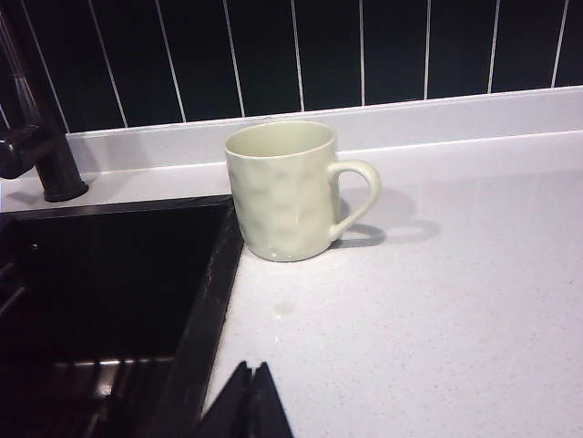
Input: From the tips of the fingers, how far is it to the mug near (x=280, y=192)? No need to be exact. Spell it out.
Output: Twenty-one centimetres.
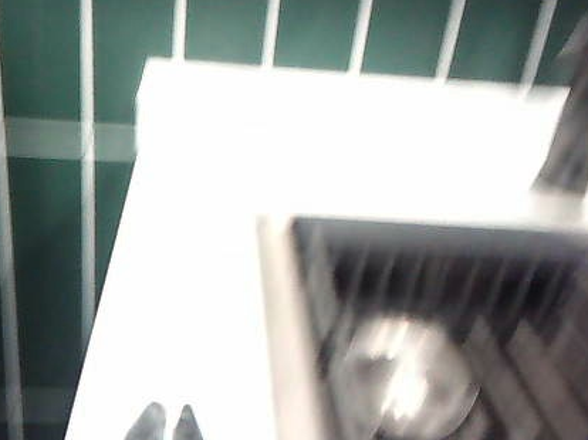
Input: From the tips of the fingers, how far is it to the shiny drain near (x=406, y=372)? No need to be exact. Spell it out.
Output: Thirty-four centimetres.
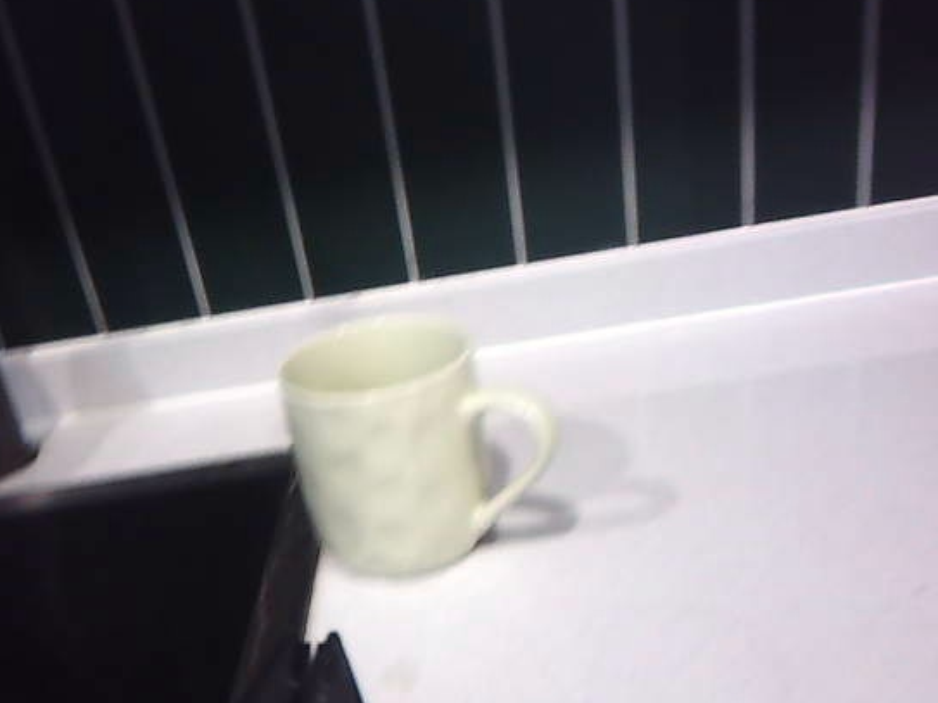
Input: From the tips of the fingers, how far is it to the mug near (x=389, y=444)? No need to be exact. Spell it out.
Output: Twenty-two centimetres.
